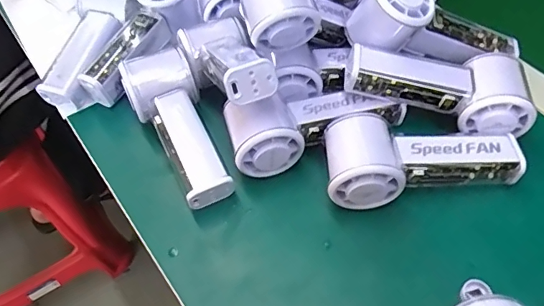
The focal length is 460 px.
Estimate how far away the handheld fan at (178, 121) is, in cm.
40.3
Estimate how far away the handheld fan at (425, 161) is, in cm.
36.6
